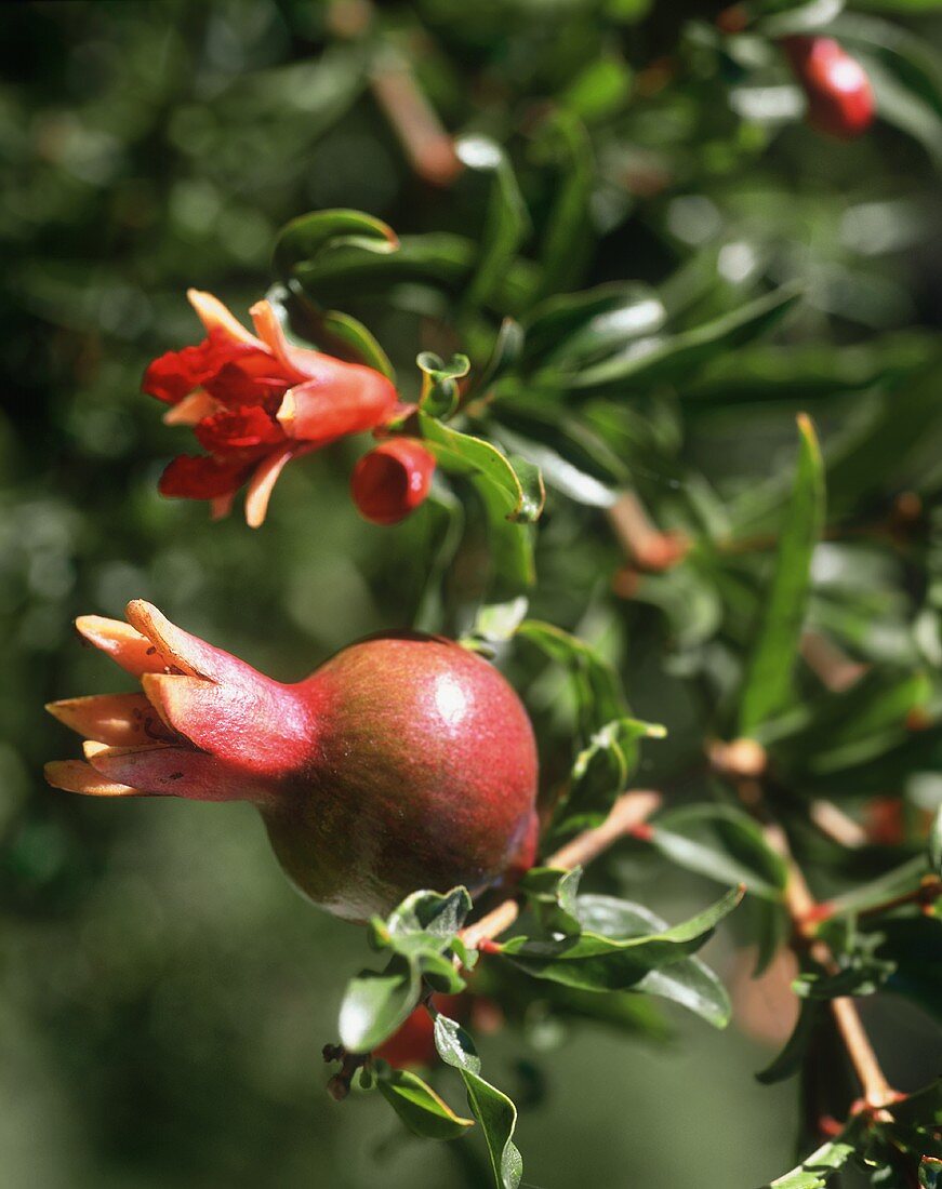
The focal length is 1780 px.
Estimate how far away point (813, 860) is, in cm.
32.7
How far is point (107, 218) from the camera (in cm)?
37.1
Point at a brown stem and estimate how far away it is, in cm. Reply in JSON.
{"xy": [827, 962], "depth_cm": 27.8}
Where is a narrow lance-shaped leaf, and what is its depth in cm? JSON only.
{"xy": [786, 591], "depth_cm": 29.5}
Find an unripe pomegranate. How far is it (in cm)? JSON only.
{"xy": [324, 758], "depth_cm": 23.3}
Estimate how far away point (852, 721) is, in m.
0.314
